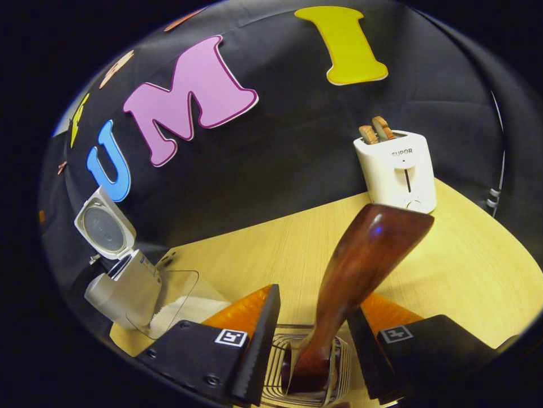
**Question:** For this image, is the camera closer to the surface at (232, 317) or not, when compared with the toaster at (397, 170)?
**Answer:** yes

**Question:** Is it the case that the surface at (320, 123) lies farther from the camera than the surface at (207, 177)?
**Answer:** no

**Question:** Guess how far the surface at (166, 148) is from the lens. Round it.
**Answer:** 42 cm

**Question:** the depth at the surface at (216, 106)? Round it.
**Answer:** 34 cm

